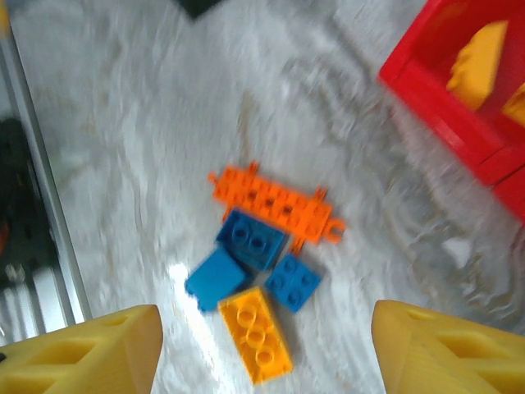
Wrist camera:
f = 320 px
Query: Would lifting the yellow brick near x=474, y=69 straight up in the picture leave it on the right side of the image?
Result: Yes
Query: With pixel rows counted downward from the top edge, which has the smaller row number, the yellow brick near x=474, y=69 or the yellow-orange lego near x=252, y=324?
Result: The yellow brick
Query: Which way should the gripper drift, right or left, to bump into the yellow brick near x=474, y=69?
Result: Right
